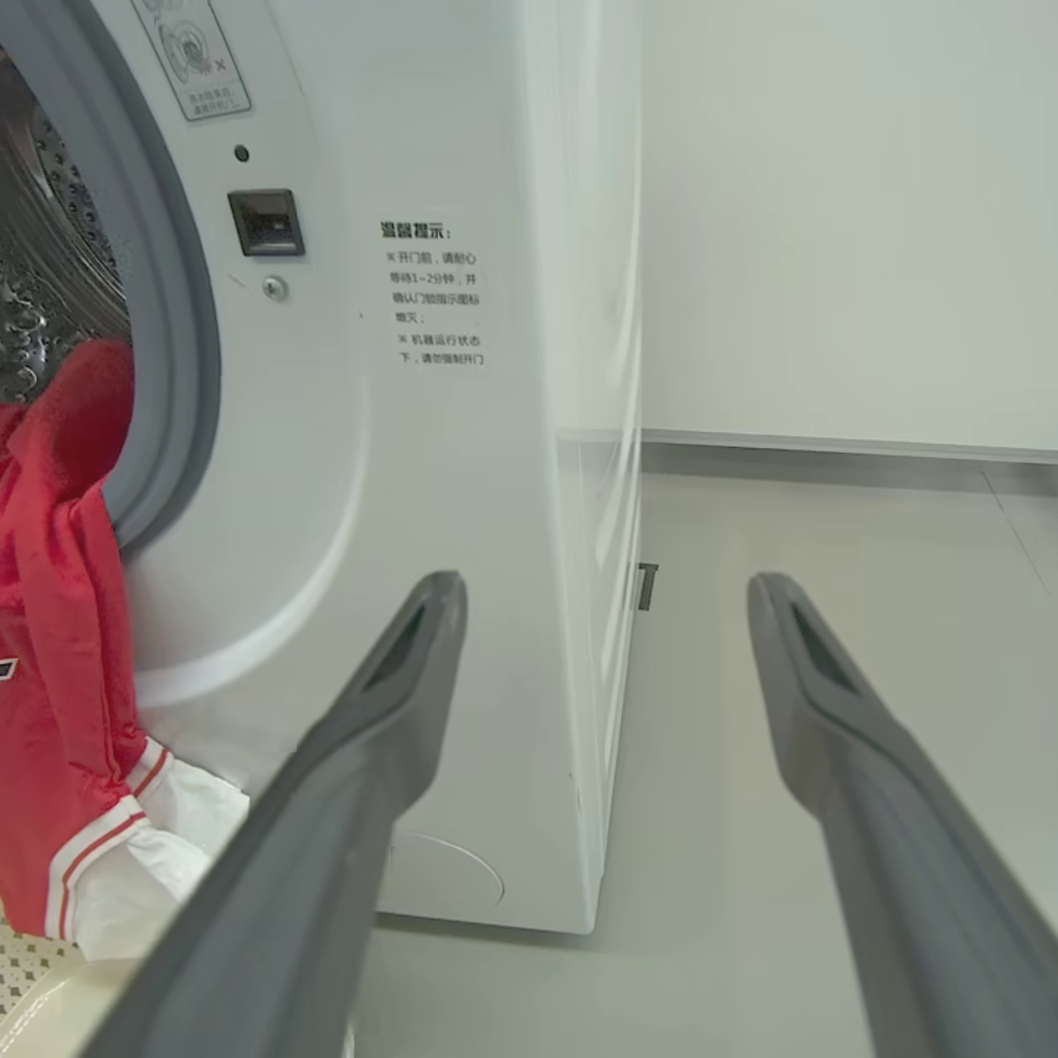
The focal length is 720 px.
Query: Determine the physical width of the printed notice at (432,262). Answer in a sentence.
Result: The physical width of the printed notice at (432,262) comes out to 3.1 cm.
Query: Determine the length of the printed notice at (432,262). Answer in a sentence.
Result: In real life, the printed notice at (432,262) is about 4.4 cm long.
Query: How far does the washing machine lie from the point of view of this shot? Answer in a sentence.
Result: In camera coordinates, the washing machine has a depth of 22.4 cm.
Query: Can you tell how far the printed notice at (432,262) is from the camera? Answer in a sentence.
Result: The distance between the lens and the printed notice at (432,262) is 22.0 cm.
